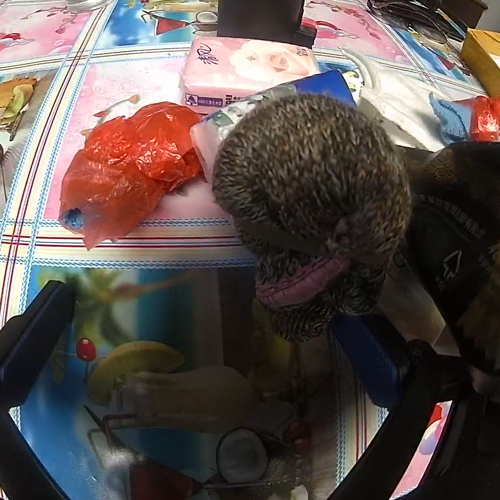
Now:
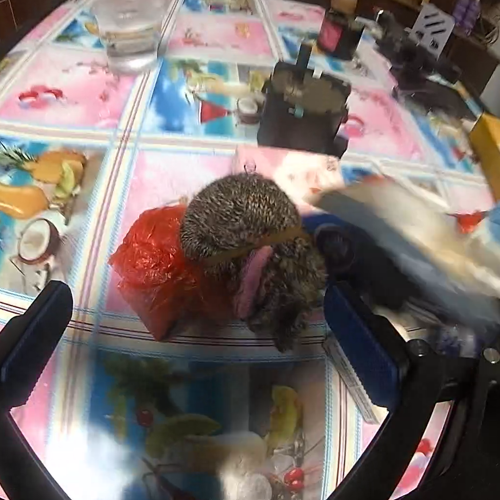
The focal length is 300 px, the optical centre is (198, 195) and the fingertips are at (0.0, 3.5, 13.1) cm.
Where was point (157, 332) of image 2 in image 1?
[99, 237]
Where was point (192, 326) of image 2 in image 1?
[140, 225]
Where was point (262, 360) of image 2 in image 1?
[232, 264]
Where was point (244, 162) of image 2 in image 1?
[198, 47]
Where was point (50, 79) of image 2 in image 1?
[9, 27]
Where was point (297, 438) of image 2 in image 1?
[294, 374]
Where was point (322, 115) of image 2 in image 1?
out of view
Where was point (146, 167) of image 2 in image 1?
[96, 76]
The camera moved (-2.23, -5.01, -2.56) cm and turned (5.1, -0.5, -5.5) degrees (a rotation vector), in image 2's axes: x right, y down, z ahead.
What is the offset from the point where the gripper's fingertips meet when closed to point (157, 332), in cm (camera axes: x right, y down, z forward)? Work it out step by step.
Same point in image 1: (99, 237)
Lens distortion: too large to triangulate
Depth by eye ≈ 13.9 cm
Right of the camera ≈ -2.1 cm
Down from the camera ≈ 6.9 cm
Offset = (right, down, depth) − fingertips = (-2.1, 6.9, 13.9) − (0.0, 3.5, 13.1) = (-2.1, 3.4, 0.8) cm
Would closing now pinch that exact spot? no
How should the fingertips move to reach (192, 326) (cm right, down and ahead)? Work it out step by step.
Same point in image 1: (140, 225)
Lens distortion: too large to triangulate
Depth by eye ≈ 15.4 cm
Right of the camera ≈ -0.3 cm
Down from the camera ≈ 7.2 cm
Offset = (right, down, depth) − fingertips = (-0.3, 7.2, 15.4) − (0.0, 3.5, 13.1) = (-0.3, 3.7, 2.3) cm
Would closing now pinch that exact spot? no
